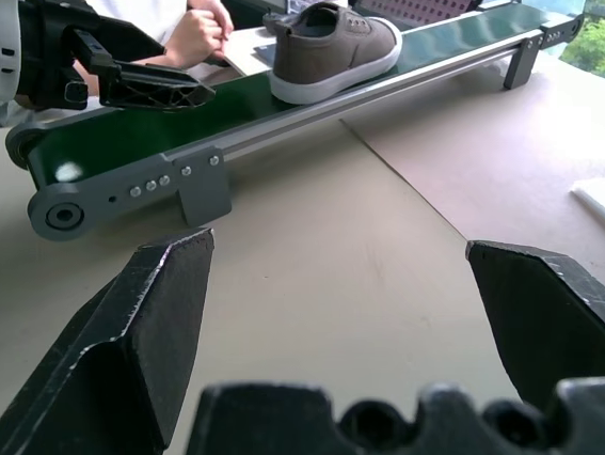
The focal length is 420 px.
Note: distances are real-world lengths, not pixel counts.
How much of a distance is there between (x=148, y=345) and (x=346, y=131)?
42.9cm

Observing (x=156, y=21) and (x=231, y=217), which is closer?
(x=231, y=217)

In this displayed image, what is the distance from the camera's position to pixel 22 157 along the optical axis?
0.28 m

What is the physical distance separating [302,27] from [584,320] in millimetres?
323

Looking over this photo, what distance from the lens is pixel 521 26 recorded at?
464 millimetres

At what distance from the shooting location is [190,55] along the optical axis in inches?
26.12

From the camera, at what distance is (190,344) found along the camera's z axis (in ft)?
0.27

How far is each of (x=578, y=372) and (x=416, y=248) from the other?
27.7cm

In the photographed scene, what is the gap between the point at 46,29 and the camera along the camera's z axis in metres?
0.24

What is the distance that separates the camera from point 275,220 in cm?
36.4

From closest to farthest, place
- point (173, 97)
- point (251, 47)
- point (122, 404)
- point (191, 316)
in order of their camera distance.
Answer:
point (122, 404) → point (191, 316) → point (173, 97) → point (251, 47)

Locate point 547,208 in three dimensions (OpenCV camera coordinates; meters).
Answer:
(0.218, -0.017, 0.368)

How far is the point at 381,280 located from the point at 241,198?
150 mm

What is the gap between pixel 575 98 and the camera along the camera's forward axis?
0.53m

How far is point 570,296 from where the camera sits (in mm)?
67

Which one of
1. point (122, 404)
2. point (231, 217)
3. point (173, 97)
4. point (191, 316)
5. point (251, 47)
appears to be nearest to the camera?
point (122, 404)

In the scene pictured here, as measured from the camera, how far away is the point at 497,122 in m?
0.48

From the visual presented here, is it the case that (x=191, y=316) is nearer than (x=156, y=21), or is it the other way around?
(x=191, y=316)

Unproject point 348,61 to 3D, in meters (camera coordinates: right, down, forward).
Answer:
(0.037, -0.134, 0.337)

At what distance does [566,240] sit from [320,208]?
0.20 m

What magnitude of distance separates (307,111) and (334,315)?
158mm

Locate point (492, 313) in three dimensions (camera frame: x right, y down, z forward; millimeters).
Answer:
(42, 19, 92)

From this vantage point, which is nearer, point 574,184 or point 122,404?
point 122,404
